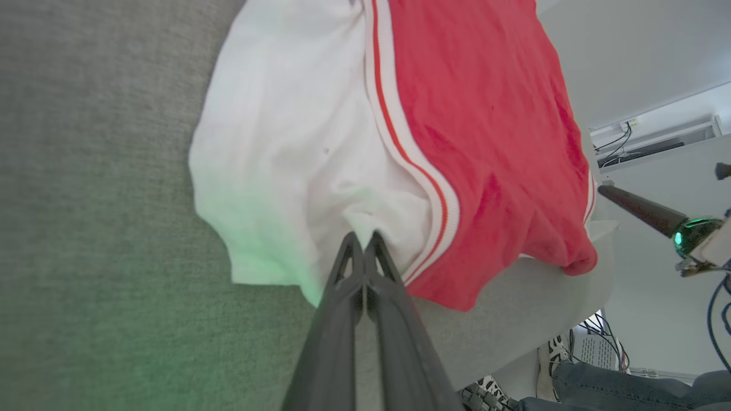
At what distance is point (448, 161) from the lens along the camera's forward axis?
0.16 metres

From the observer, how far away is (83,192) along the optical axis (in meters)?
0.08

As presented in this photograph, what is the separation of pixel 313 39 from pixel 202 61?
0.05 metres

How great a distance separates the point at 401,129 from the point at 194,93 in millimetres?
90

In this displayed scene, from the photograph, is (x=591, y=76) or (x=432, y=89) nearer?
(x=432, y=89)

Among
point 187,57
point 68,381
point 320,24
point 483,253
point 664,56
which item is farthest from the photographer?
point 664,56

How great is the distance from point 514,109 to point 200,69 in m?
0.22

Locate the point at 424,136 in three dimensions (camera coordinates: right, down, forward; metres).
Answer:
(0.032, -0.033, 0.152)

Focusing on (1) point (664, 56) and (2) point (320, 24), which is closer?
(2) point (320, 24)

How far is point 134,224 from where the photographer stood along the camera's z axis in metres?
0.09

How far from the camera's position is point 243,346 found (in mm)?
103

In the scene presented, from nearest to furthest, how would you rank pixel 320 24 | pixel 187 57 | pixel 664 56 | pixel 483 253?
pixel 187 57, pixel 320 24, pixel 483 253, pixel 664 56

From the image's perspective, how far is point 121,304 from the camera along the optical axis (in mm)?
83

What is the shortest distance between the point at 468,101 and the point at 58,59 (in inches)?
7.58

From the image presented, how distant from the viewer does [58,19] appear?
3.08 inches

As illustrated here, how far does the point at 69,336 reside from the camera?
0.250 ft

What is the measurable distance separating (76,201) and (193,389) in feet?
0.23

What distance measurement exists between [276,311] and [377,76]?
0.12 meters

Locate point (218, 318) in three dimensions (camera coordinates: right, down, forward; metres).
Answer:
(-0.052, 0.043, 0.098)

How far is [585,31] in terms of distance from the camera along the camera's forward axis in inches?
31.55

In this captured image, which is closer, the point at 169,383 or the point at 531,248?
the point at 169,383

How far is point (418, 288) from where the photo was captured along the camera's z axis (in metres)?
0.15

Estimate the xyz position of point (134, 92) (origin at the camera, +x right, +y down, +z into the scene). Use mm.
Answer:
(-75, -34, 88)
